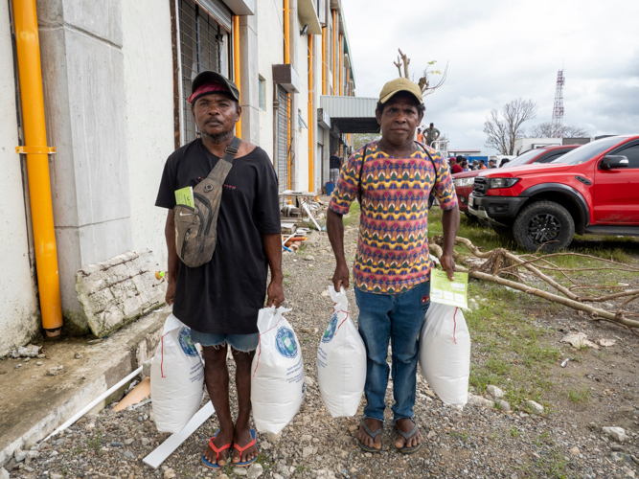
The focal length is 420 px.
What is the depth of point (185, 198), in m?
1.845
